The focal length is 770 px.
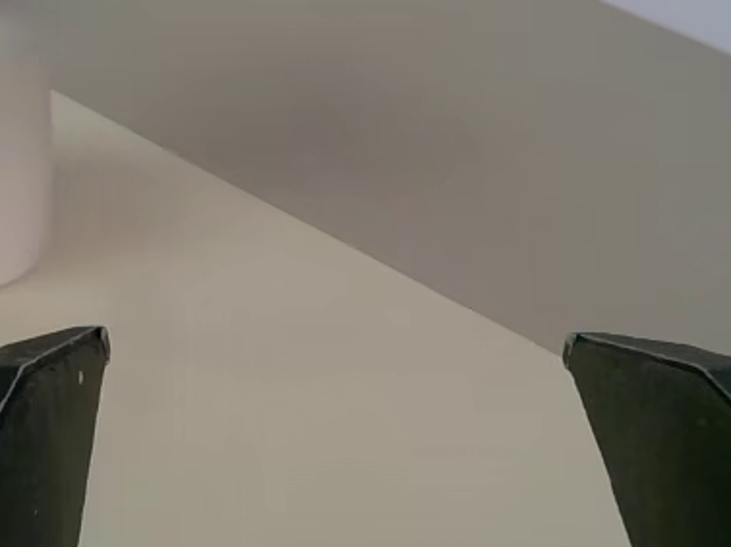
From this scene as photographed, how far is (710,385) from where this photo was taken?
77mm

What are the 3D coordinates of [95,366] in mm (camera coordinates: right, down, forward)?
(-36, 12, 98)

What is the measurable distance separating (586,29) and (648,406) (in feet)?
2.07

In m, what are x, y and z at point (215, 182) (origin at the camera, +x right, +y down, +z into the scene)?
(-0.077, -0.047, 0.387)

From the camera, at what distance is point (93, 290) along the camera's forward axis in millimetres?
315

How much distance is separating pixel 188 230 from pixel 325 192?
0.277 ft

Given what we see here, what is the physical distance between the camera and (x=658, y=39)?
681 mm

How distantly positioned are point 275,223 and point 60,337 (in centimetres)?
29.1

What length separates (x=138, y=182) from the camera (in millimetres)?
369

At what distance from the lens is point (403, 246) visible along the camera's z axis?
0.40m

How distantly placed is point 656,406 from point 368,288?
0.935 feet

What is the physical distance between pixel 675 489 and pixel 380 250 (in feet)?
1.02

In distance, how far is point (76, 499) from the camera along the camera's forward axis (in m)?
0.09

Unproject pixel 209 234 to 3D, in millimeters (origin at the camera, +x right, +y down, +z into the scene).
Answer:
(-74, -18, 360)

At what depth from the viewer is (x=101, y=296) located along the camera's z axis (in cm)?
31.4

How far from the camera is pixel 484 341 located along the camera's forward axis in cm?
36.5

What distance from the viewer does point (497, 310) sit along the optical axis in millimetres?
384

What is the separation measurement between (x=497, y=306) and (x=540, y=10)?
1.229 feet
